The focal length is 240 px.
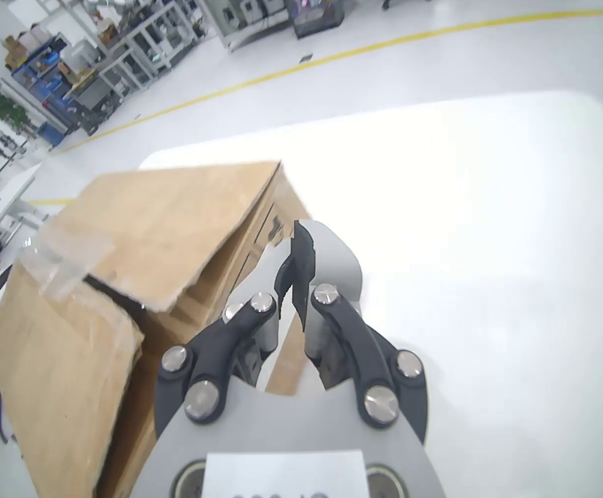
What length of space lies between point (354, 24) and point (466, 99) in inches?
97.95

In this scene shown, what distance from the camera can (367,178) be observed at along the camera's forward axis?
0.33 metres

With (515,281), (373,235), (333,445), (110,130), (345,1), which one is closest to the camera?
(333,445)

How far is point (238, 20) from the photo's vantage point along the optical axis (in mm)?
2637

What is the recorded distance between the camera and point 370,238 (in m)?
0.29

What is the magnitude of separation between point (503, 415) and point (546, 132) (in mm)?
308

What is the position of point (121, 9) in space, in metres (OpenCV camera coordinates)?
(-2.796, -3.699, 3.091)

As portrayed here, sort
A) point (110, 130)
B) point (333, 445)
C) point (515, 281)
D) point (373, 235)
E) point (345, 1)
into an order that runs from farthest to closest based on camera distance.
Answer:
point (110, 130)
point (345, 1)
point (373, 235)
point (515, 281)
point (333, 445)

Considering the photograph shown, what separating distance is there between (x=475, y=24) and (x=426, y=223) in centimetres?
208.4

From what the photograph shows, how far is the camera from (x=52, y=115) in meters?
3.60

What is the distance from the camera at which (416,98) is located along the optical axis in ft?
4.08

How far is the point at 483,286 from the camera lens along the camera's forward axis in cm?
21.5

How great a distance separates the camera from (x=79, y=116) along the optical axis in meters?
3.51

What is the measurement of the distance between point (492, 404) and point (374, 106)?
1.53 m

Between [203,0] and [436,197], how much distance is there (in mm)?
4005

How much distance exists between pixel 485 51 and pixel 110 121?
16.060ft

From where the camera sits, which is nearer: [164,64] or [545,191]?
[545,191]

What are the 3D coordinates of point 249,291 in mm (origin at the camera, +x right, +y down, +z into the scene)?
(-21, 16, 93)

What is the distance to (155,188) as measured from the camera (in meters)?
0.21

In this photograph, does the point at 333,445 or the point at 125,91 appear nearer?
the point at 333,445

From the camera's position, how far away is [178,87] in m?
3.01

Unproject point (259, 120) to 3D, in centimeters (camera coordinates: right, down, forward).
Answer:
(-33.7, -98.9, 176.8)

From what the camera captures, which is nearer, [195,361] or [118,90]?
[195,361]
